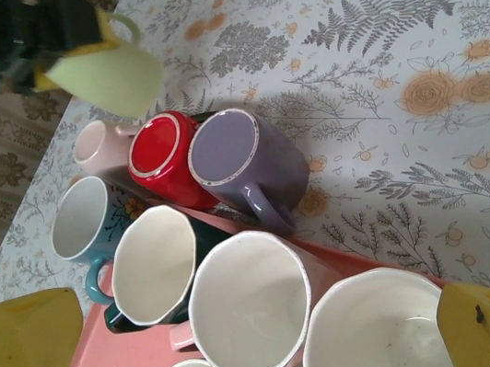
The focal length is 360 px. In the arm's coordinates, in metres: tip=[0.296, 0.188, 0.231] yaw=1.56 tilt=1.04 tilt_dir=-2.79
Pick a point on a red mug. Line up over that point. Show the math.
Red mug: at (158, 148)
Going straight down, the gripper lands at: (408, 336)
Offset right in the image ≈ -0.184 m
Offset up in the image ≈ 0.172 m
Image right, in the arm's axes = (cos(yaw), sin(yaw)) = (cos(1.56), sin(1.56)) = (0.011, 1.000)
Image up, in the arm's axes = (-sin(yaw), cos(yaw)) = (-1.000, 0.011)
Move = offset right * image right + offset up * image up = -0.184 * (0.011, 1.000) + 0.172 * (-1.000, 0.011) = (-0.174, -0.182) m
Goal = tip + move = (0.296, 0.188) + (-0.174, -0.182) = (0.122, 0.006) m
Distance to move = sqrt((-0.174)^2 + (-0.182)^2) = 0.252 m
Lined up to begin with (within 0.02 m)? 0.252 >= 0.02, so no
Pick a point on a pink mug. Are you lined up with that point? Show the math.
Pink mug: at (259, 285)
Going straight down, the gripper lands at: (408, 336)
Offset right in the image ≈ -0.087 m
Offset up in the image ≈ 0.035 m
Image right, in the arm's axes = (cos(yaw), sin(yaw)) = (cos(1.56), sin(1.56)) = (0.011, 1.000)
Image up, in the arm's axes = (-sin(yaw), cos(yaw)) = (-1.000, 0.011)
Move = offset right * image right + offset up * image up = -0.087 * (0.011, 1.000) + 0.035 * (-1.000, 0.011) = (-0.036, -0.087) m
Goal = tip + move = (0.296, 0.188) + (-0.036, -0.087) = (0.260, 0.101) m
Distance to move = sqrt((-0.036)^2 + (-0.087)^2) = 0.094 m
Lined up (within 0.02 m)? 0.094 >= 0.02, so no
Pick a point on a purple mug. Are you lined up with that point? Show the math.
Purple mug: at (243, 159)
Going straight down, the gripper lands at: (408, 336)
Offset right in the image ≈ -0.085 m
Offset up in the image ≈ 0.130 m
Image right, in the arm's axes = (cos(yaw), sin(yaw)) = (cos(1.56), sin(1.56)) = (0.011, 1.000)
Image up, in the arm's axes = (-sin(yaw), cos(yaw)) = (-1.000, 0.011)
Move = offset right * image right + offset up * image up = -0.085 * (0.011, 1.000) + 0.130 * (-1.000, 0.011) = (-0.131, -0.084) m
Goal = tip + move = (0.296, 0.188) + (-0.131, -0.084) = (0.165, 0.104) m
Distance to move = sqrt((-0.131)^2 + (-0.084)^2) = 0.156 m
Lined up (within 0.02 m)? 0.156 >= 0.02, so no
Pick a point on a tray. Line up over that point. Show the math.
Tray: at (133, 360)
Going straight down, the gripper lands at: (408, 336)
Offset right in the image ≈ -0.277 m
Offset up in the image ≈ -0.011 m
Image right, in the arm's axes = (cos(yaw), sin(yaw)) = (cos(1.56), sin(1.56)) = (0.011, 1.000)
Image up, in the arm's axes = (-sin(yaw), cos(yaw)) = (-1.000, 0.011)
Move = offset right * image right + offset up * image up = -0.277 * (0.011, 1.000) + (-0.011) * (-1.000, 0.011) = (0.008, -0.277) m
Goal = tip + move = (0.296, 0.188) + (0.008, -0.277) = (0.304, -0.089) m
Distance to move = sqrt(0.008^2 + (-0.277)^2) = 0.277 m
Lined up to begin with (within 0.02 m)? 0.277 >= 0.02, so no
